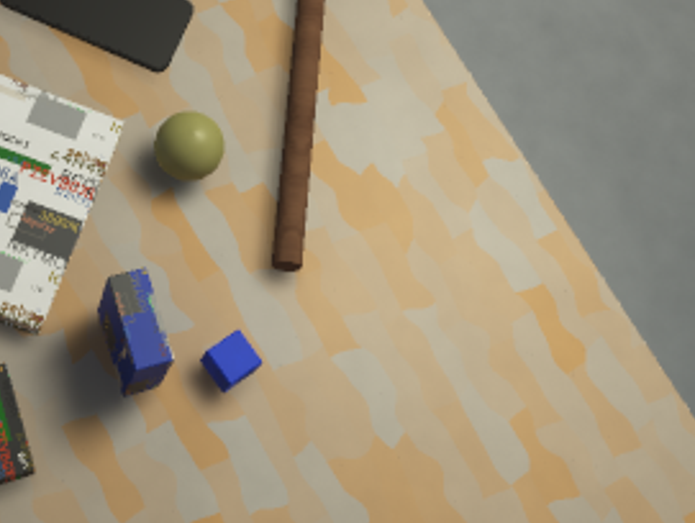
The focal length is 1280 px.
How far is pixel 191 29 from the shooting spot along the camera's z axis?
1.090 m

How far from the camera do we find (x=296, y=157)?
1050 millimetres

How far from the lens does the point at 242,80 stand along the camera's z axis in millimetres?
1088

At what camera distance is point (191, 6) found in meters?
1.088

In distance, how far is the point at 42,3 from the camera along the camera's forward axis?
41.41 inches

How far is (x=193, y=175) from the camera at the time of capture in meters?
1.012

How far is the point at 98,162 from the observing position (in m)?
1.007

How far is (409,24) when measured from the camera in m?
1.150

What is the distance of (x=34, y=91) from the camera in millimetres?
1011
